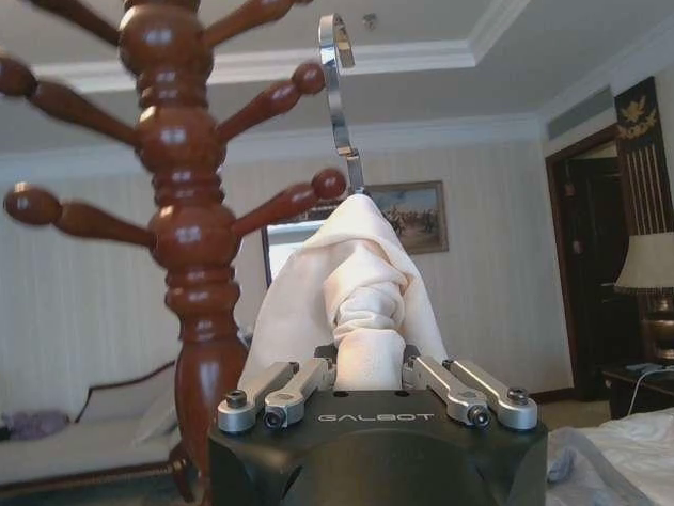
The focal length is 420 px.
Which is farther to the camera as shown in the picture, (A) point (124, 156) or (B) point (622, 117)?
(A) point (124, 156)

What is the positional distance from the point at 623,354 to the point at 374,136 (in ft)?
8.81

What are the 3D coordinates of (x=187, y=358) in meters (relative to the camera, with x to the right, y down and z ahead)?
(-0.138, 0.097, 0.388)

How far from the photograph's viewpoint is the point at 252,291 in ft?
10.78

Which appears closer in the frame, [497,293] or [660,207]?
[660,207]

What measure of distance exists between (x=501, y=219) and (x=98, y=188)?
323.6cm

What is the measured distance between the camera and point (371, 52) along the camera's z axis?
2.50 m

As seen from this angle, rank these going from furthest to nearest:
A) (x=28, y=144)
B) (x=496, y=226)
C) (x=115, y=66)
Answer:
(x=496, y=226)
(x=28, y=144)
(x=115, y=66)

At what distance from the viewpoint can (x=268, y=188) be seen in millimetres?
3370

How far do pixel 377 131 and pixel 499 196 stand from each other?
3.829 ft

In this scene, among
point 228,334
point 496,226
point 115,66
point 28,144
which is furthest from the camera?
point 496,226

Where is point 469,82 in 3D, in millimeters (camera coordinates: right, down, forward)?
(896, -1152, 2832)

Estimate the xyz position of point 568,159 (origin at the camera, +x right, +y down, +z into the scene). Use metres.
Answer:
(1.892, -0.763, 3.399)

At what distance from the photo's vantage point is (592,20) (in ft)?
7.33

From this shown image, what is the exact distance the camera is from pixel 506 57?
8.302 feet

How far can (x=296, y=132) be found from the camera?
11.145ft

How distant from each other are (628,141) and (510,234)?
1111mm

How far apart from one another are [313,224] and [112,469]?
2.09m

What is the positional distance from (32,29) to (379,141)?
2337 mm

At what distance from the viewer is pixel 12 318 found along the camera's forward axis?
3.14m

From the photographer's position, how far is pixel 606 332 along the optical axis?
337.4 cm

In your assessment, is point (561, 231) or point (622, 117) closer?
point (622, 117)

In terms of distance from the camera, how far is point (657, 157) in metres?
2.47
